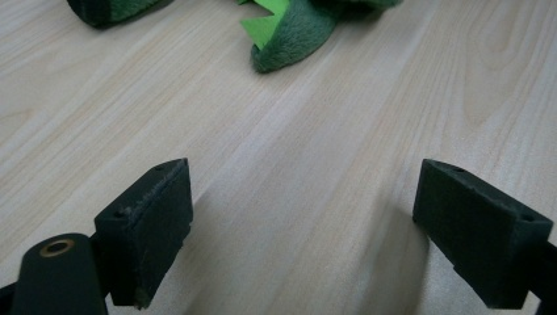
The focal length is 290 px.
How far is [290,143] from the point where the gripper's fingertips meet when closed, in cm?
1.5

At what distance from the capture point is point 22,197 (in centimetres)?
10.6

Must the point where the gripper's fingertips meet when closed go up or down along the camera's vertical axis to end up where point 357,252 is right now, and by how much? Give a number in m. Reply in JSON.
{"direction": "down", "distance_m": 0.025}

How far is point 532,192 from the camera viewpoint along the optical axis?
0.108m

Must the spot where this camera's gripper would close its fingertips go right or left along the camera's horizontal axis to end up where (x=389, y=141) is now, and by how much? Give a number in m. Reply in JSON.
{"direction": "right", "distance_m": 0.037}

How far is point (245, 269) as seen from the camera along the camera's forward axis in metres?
0.095

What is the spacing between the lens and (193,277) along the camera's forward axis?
9.4 centimetres

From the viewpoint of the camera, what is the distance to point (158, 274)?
67 mm

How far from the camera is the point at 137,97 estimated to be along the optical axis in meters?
0.129

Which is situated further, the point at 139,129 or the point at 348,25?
the point at 348,25

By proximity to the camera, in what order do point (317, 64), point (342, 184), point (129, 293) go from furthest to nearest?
point (317, 64) > point (342, 184) > point (129, 293)

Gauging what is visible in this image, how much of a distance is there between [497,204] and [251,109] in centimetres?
9.3

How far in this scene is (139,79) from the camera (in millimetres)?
134

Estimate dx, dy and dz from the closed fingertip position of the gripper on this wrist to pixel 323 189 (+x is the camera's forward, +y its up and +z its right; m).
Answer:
(-0.005, -0.005, 0.008)

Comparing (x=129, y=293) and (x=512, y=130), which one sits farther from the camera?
(x=512, y=130)

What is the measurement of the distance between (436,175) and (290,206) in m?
0.049

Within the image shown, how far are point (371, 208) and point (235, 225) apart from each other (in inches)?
1.96

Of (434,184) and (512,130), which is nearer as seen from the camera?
(434,184)

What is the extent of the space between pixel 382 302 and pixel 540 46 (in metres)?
0.154

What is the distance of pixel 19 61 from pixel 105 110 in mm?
59

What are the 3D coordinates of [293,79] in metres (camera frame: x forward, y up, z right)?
(0.134, 0.037, 0.007)

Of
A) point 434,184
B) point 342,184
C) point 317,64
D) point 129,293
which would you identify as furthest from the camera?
point 317,64

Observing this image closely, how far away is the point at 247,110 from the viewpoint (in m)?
0.125

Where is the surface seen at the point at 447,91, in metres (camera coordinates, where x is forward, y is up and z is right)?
(0.131, 0.031, 0.078)

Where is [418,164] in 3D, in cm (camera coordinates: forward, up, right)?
(11.3, -0.3, 5.6)

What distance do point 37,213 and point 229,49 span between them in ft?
0.348

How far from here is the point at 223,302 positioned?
0.090 metres
